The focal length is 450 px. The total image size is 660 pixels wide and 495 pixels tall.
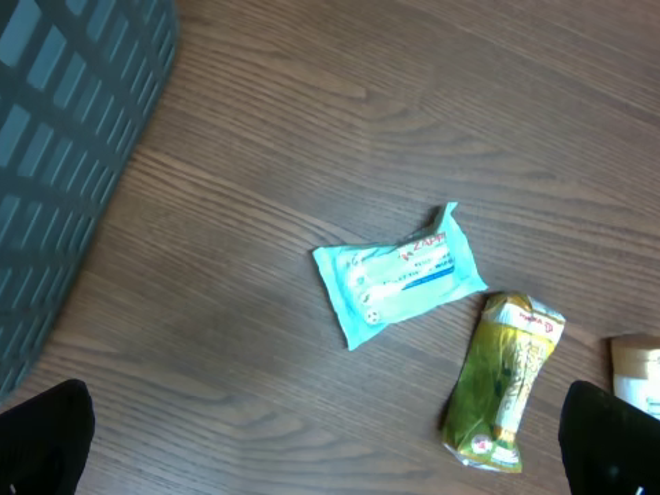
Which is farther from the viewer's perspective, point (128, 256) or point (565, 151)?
point (565, 151)

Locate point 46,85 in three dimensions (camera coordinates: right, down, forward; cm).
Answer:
(-12.7, -7.2, 19.6)

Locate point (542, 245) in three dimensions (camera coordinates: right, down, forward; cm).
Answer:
(18.9, -0.2, 40.0)

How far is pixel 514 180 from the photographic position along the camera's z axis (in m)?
0.400

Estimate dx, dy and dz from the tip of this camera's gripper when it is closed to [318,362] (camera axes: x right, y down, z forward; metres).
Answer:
(-0.007, 0.062, 0.276)

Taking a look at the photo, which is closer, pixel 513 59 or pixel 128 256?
pixel 128 256

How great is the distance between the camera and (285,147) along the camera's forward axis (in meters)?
0.377

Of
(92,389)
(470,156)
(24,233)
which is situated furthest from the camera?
(470,156)

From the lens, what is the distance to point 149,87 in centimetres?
32.6

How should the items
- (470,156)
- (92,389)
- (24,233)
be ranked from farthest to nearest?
(470,156)
(92,389)
(24,233)

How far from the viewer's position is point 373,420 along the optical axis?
1.228 ft

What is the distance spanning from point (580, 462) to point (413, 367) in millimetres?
304

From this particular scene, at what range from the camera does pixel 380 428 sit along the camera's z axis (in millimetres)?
375

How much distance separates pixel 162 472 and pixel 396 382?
0.203 metres

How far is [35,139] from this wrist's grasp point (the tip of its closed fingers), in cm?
19.4

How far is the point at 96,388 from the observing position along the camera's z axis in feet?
1.148

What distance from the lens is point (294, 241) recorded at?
374 millimetres

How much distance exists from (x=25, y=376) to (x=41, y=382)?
0.046 ft

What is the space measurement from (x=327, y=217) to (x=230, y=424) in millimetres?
187

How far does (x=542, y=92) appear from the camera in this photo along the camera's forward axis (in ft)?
1.336

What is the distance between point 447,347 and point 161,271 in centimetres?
24.8

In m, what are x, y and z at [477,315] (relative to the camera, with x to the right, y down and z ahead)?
(0.128, 0.059, 0.389)

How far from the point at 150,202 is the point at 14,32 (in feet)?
0.677

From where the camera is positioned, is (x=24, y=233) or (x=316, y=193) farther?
(x=316, y=193)

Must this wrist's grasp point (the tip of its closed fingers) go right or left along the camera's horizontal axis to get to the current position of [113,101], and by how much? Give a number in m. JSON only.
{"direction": "left", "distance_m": 0.132}

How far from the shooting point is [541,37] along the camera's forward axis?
1.346 ft

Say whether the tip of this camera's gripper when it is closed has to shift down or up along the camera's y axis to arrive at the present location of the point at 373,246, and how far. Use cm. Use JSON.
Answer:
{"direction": "up", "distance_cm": 3.4}
